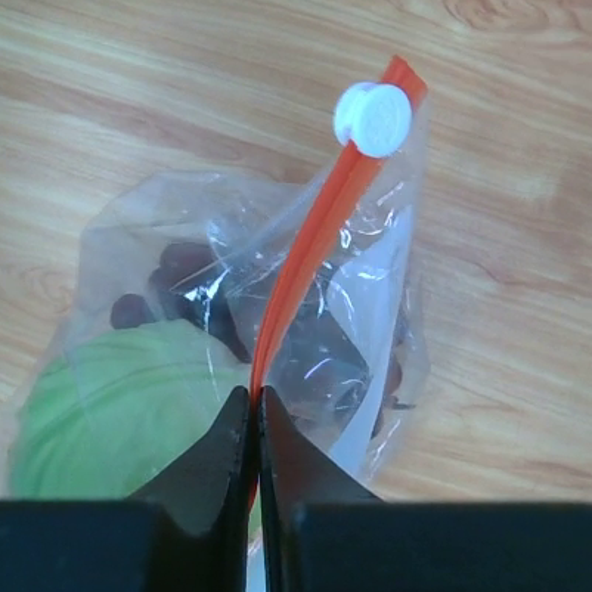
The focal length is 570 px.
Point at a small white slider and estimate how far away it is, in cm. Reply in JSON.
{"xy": [372, 111], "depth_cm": 12.4}
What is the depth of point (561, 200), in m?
0.269
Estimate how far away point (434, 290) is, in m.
0.286
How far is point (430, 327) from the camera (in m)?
0.291
